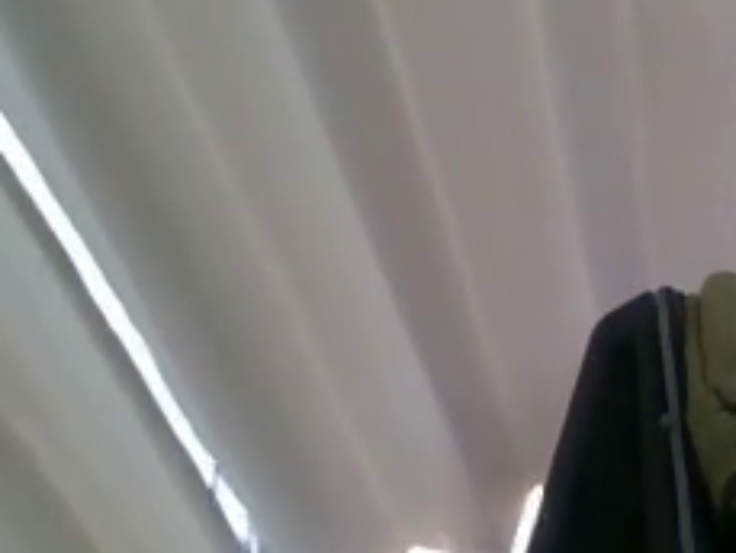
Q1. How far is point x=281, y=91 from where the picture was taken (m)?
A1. I'd say 0.783 m.

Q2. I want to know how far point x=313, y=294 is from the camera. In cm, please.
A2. Depth: 88.0 cm.

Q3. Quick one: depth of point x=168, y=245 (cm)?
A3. It's 82.9 cm away.

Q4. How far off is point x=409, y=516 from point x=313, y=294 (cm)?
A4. My estimate is 29.1 cm.

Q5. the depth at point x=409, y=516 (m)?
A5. Depth: 1.048 m.

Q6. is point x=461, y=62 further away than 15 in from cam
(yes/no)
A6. Yes

